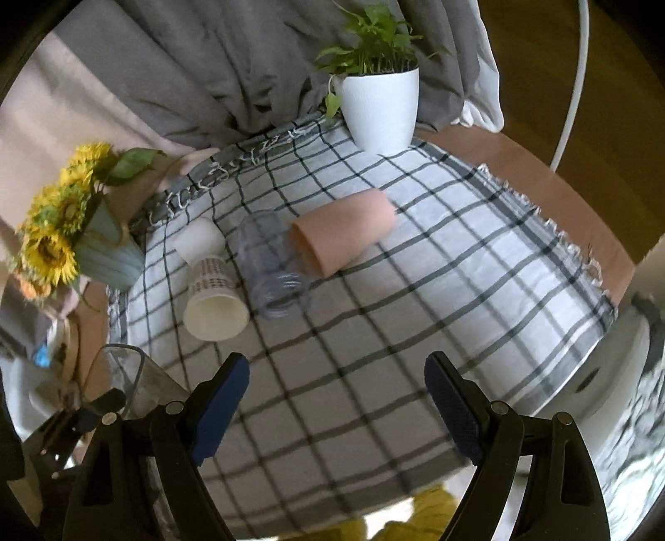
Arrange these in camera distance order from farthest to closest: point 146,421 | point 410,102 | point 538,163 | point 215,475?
1. point 538,163
2. point 410,102
3. point 215,475
4. point 146,421

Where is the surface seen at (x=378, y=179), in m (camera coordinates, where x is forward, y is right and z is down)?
(0.363, 0.065, -0.162)

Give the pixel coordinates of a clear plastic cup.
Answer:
(274, 266)

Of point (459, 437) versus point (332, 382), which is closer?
point (459, 437)

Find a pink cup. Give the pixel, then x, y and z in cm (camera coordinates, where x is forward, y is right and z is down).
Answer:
(343, 237), at (25.5, 0.8, -4.8)

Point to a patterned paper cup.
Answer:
(214,302)

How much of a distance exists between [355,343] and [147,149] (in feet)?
1.524

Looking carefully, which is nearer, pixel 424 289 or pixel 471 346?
pixel 471 346

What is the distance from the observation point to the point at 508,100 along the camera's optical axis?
12.42 inches

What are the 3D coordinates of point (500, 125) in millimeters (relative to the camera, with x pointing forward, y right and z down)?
(380, 349, -339)

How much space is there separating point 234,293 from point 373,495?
24.9 centimetres

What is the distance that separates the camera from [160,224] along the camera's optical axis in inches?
17.14

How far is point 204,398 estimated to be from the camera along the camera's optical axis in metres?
0.075

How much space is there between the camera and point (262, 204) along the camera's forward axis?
1.275ft

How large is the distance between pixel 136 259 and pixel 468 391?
526 millimetres

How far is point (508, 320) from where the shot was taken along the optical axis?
0.230 metres

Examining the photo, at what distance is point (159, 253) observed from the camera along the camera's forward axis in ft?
1.303

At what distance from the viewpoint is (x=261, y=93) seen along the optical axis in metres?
0.360

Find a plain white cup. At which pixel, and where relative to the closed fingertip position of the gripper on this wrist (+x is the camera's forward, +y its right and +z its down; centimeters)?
(200, 244), offset (17.8, -18.4, -9.3)

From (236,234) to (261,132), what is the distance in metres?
0.257

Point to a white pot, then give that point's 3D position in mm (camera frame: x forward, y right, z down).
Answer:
(380,110), at (311, 67, -259)

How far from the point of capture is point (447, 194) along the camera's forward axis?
32.5cm
